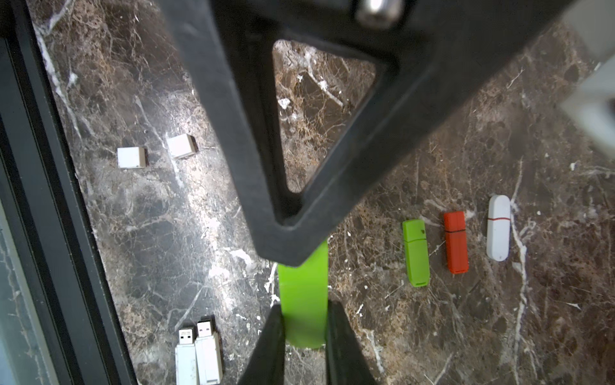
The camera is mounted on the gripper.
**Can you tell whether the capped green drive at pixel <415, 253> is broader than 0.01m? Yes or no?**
yes

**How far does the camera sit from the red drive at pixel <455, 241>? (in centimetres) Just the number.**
20.5

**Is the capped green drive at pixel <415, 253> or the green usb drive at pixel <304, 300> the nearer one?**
green usb drive

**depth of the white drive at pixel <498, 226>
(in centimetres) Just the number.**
20.8

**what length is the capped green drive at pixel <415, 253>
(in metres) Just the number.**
0.061

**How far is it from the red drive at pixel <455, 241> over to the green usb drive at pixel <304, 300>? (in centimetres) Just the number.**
18.8

